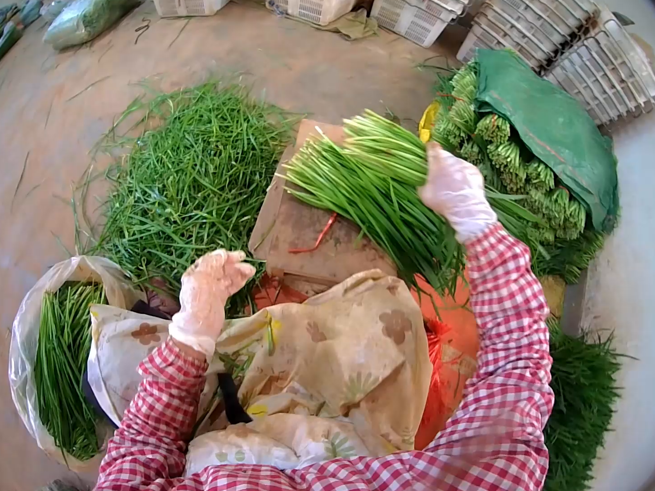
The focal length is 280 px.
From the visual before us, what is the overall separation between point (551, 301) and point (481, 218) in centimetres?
119.0

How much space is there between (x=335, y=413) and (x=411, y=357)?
5.70 inches

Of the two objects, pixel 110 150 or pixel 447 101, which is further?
pixel 447 101

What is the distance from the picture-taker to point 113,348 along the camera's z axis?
1.007 feet

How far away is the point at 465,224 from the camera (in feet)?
0.993

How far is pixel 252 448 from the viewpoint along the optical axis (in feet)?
0.729

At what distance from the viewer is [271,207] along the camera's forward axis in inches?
26.94

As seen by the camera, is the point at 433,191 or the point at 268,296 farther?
the point at 268,296

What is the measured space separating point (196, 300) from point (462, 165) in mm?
370

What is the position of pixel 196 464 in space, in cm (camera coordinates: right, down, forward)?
(-13.8, 23.6, 20.1)

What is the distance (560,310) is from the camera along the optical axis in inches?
38.67

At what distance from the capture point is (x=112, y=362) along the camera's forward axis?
0.960 feet

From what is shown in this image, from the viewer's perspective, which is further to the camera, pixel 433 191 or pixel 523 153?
pixel 523 153

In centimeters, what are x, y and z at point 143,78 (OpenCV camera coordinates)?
(-80.3, -75.8, 85.3)

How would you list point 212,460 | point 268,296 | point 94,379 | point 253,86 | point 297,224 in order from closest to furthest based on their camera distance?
point 212,460 < point 94,379 < point 297,224 < point 268,296 < point 253,86

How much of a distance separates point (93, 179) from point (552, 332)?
196.4 centimetres

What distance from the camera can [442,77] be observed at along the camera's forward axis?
3.461 feet

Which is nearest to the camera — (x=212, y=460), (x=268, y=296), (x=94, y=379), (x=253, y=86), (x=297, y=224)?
(x=212, y=460)

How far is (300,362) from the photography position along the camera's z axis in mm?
442

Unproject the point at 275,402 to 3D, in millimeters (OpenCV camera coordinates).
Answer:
(-75, 231, 355)

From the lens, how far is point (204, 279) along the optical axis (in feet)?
1.020

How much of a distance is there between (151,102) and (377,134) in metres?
1.032

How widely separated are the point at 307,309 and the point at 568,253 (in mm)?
1349
